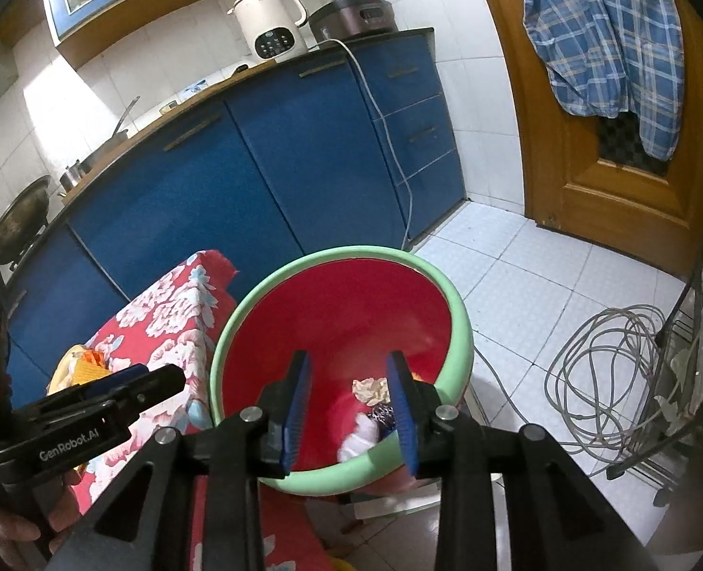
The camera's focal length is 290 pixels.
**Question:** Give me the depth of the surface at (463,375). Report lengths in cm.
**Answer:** approximately 16.6 cm

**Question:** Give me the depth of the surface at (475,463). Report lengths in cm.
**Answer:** approximately 5.6 cm

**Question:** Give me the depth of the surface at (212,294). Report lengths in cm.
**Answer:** approximately 39.5 cm

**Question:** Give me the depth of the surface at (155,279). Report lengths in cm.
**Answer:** approximately 59.9 cm

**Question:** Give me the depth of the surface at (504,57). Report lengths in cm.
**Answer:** approximately 62.6 cm

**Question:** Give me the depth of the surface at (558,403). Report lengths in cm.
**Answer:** approximately 52.6 cm

